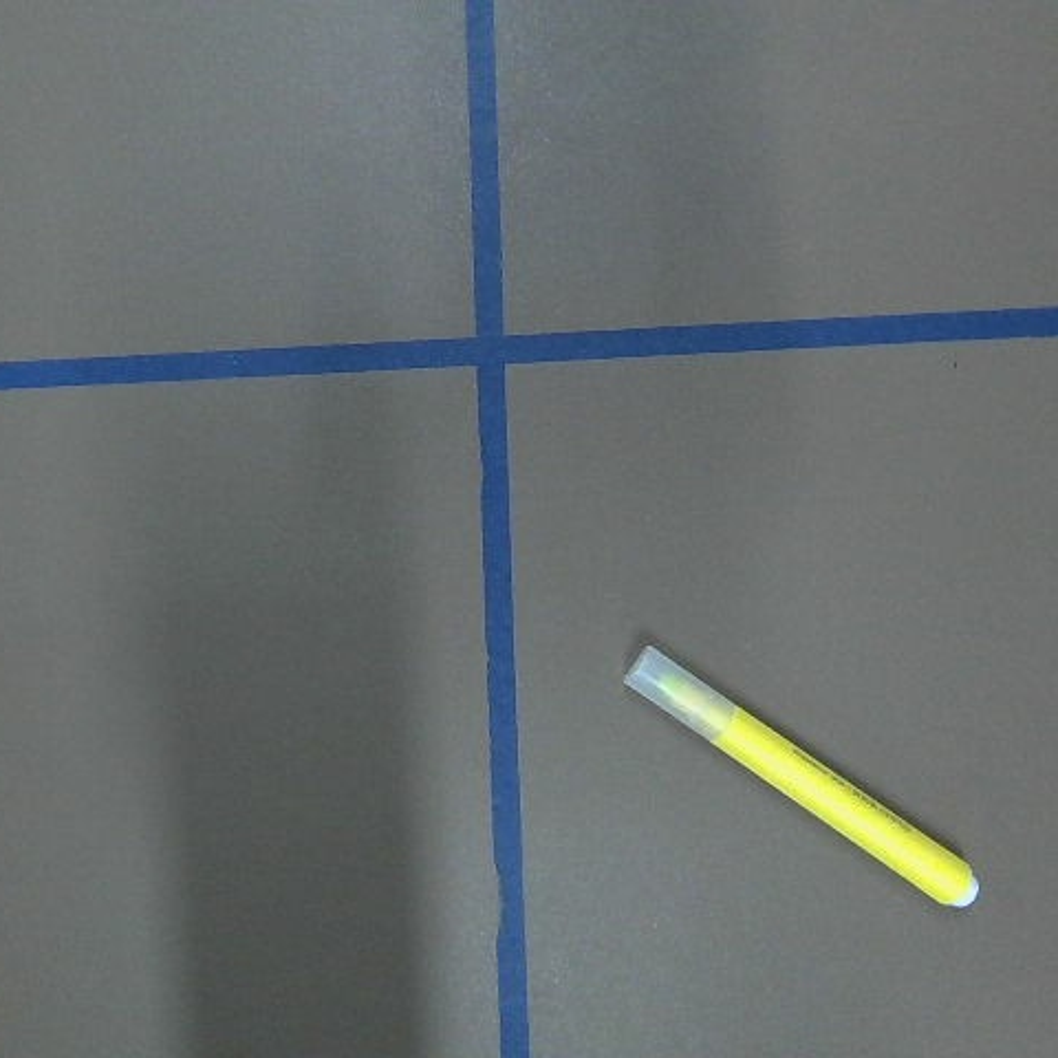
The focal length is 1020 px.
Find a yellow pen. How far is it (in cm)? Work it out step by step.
Position in the image: (774, 759)
Endpoints: (633, 663), (975, 897)
Size in the image = √((975 − 633)² + (897 − 663)²) = 414 px
True size ≈ 13.7 cm
Depth = focal length × true size ÷ size in the image = 1020 × 13.7 ÷ 414 = 33.8 cm
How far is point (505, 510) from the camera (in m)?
0.360
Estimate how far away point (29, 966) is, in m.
0.368
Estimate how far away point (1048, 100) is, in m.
0.349
